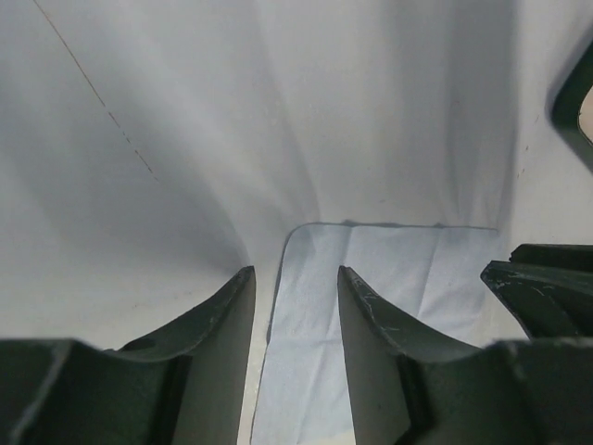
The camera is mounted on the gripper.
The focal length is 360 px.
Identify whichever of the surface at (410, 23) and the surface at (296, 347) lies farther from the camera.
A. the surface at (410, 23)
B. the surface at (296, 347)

B. the surface at (296, 347)

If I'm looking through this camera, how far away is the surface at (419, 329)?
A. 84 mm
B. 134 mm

A. 84 mm

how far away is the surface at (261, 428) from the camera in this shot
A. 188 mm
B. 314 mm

A. 188 mm

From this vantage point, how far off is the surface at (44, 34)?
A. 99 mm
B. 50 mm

A. 99 mm

